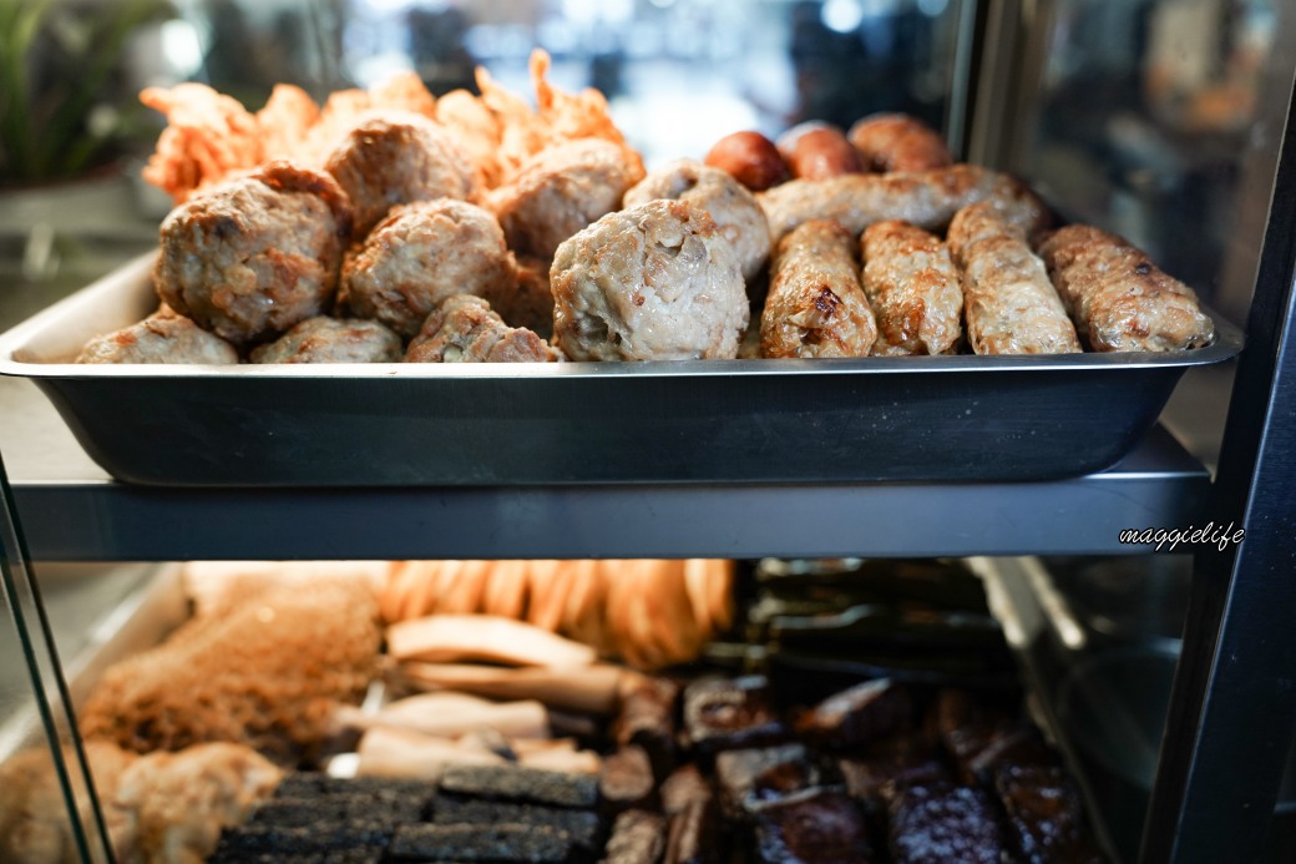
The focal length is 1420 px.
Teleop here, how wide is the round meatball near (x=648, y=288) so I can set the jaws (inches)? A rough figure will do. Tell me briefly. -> Probably around 2 inches.
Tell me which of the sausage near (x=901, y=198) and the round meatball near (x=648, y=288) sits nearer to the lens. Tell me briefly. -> Looks like the round meatball.
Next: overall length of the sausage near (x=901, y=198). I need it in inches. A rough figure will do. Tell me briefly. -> Approximately 4 inches.
